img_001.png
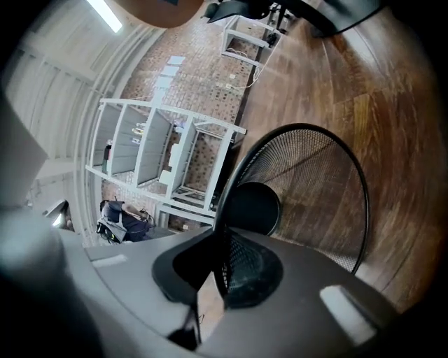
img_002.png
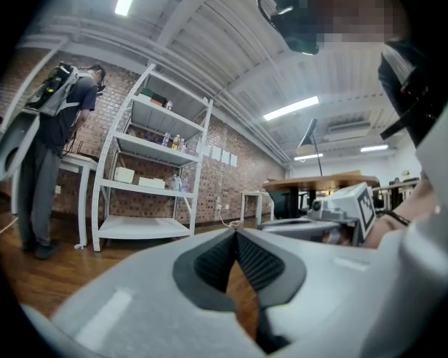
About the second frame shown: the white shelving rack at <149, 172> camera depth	119.8 cm
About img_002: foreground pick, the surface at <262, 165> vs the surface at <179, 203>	the surface at <179, 203>
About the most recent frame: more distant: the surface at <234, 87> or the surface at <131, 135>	the surface at <234, 87>
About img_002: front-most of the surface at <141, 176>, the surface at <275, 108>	the surface at <141, 176>
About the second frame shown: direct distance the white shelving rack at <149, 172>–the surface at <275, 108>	263.4 cm
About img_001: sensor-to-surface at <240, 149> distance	95.8 cm
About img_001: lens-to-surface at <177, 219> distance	148.0 cm
